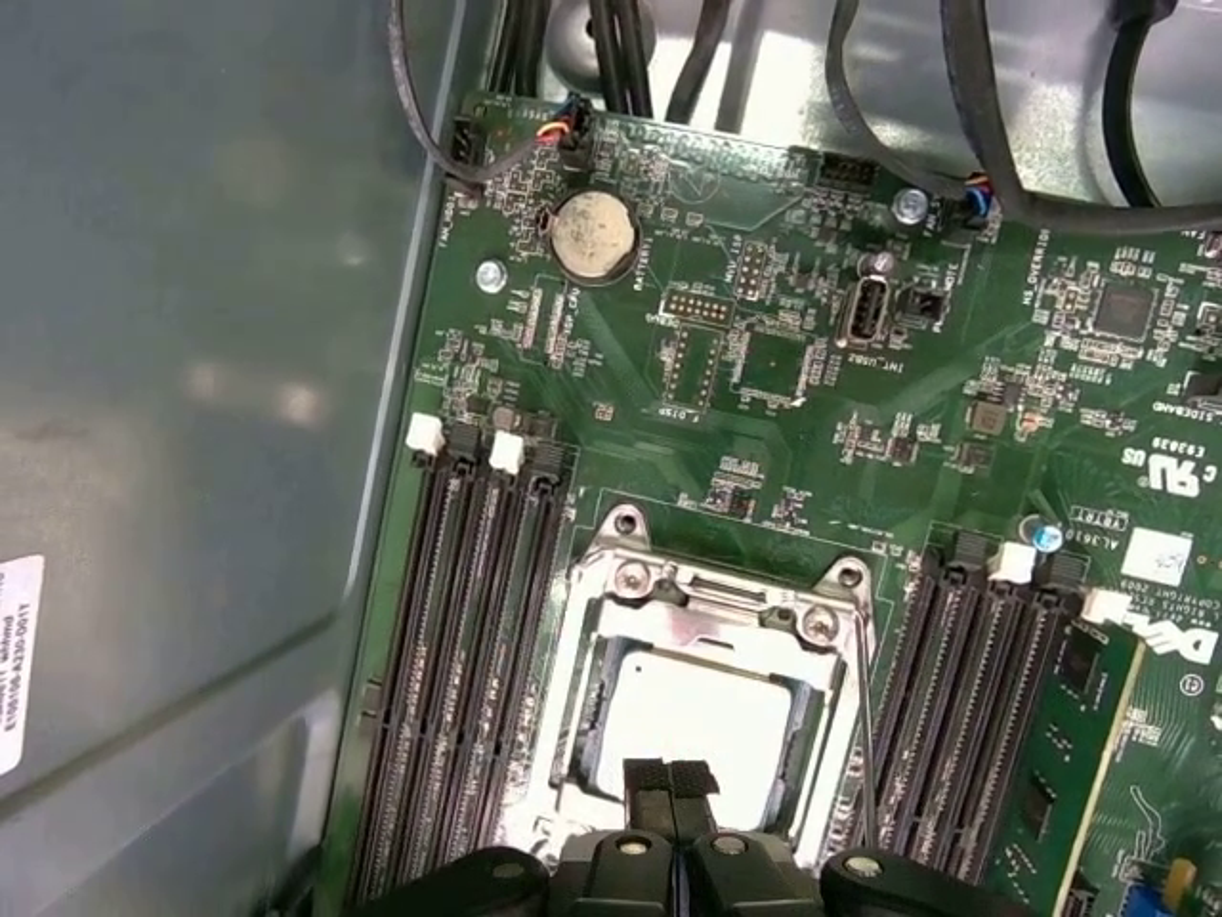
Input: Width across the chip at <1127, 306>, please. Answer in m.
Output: Approx. 0.011 m.
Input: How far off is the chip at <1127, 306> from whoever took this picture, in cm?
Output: Approx. 17.0 cm.
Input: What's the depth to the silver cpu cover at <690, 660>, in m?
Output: Approx. 0.183 m.
